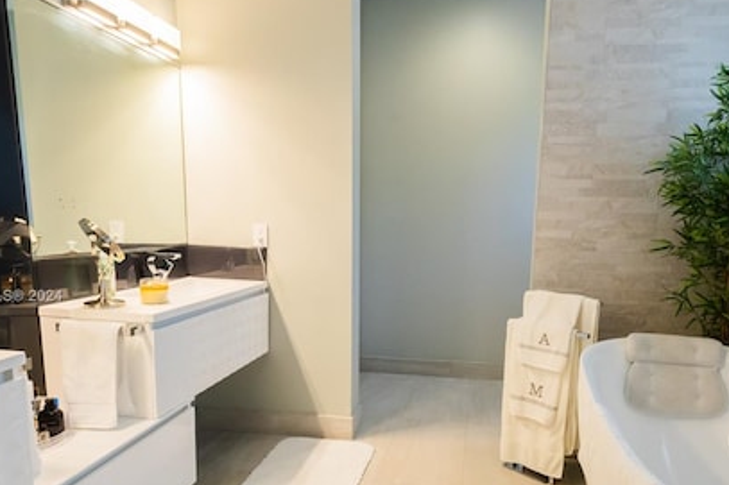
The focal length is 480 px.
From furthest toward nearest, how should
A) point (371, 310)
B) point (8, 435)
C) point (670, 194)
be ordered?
point (371, 310) → point (670, 194) → point (8, 435)

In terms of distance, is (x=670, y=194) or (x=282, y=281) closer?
(x=670, y=194)

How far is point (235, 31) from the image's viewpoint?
2.72 metres

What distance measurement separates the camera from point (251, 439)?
8.79ft

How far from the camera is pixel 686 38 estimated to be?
2.26 meters

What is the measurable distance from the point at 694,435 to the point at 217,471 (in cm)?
219

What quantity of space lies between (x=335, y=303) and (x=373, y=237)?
1177 millimetres

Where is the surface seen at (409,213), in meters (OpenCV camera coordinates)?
(0.35, -0.20, 3.66)

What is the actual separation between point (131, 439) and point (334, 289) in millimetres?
1261

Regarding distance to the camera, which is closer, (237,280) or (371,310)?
(237,280)

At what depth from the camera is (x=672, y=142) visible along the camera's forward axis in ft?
7.44

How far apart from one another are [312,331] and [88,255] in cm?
111

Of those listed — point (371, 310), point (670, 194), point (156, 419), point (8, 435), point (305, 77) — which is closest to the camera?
point (8, 435)

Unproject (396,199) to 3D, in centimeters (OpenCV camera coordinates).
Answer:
(26, -30, 368)

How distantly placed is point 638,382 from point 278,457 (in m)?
1.79

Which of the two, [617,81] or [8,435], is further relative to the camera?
[617,81]

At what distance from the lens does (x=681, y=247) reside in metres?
2.11

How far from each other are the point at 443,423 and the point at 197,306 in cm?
165

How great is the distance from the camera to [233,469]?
2.35 m

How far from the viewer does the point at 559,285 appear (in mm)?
2421

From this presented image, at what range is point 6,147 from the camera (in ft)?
5.89

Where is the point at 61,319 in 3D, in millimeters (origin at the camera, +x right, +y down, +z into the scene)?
(-1047, 281, 1771)

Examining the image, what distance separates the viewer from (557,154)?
241 centimetres
